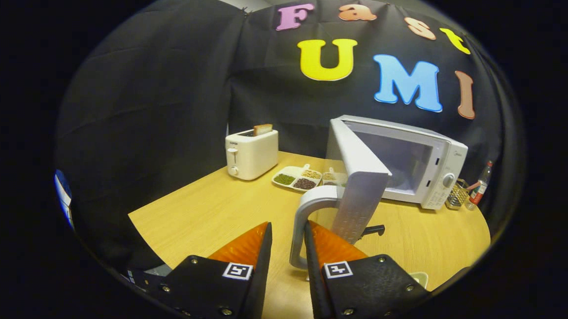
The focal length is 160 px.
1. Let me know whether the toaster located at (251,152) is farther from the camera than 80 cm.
No
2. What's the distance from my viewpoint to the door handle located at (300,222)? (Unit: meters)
About 0.136 m
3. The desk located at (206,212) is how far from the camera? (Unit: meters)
About 0.369 m
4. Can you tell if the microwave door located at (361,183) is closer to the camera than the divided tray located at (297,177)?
Yes
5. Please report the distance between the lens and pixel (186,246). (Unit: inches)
About 9.8 in
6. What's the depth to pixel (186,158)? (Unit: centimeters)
About 75.0 cm
